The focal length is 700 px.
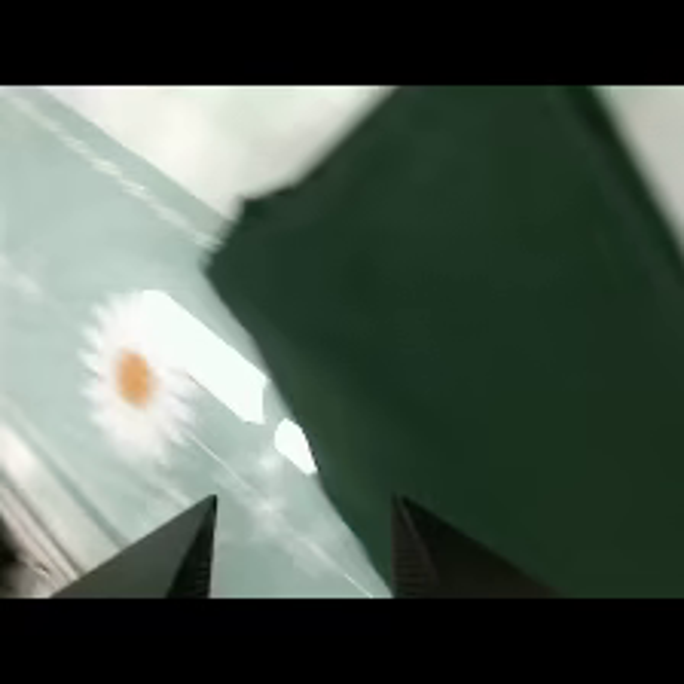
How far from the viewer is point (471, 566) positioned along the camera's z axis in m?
0.145

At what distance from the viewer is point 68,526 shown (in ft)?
1.986

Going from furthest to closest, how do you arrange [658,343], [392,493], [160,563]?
[392,493] → [658,343] → [160,563]

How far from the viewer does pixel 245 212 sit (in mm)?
390

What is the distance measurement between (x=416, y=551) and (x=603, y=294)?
0.159 metres

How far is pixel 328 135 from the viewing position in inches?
13.47

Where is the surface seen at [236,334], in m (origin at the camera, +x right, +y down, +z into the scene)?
(-0.036, -0.027, 0.416)

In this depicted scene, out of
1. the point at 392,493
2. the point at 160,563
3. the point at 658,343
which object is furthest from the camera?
the point at 392,493

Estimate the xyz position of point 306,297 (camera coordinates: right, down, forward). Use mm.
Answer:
(5, -44, 373)

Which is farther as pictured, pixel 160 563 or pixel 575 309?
pixel 575 309

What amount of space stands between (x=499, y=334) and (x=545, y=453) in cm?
5.5

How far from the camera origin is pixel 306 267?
369 mm

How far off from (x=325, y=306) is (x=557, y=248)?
0.125m

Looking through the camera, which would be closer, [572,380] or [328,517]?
[572,380]

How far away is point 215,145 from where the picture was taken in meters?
0.394

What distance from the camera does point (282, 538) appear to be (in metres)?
0.429

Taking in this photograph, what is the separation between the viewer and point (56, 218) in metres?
0.517

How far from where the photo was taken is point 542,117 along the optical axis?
0.899ft

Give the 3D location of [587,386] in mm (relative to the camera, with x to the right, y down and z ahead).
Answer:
(118, 3, 285)

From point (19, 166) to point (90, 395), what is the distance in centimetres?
18.2

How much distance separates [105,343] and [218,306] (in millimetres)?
128

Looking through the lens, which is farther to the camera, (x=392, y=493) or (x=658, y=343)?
(x=392, y=493)
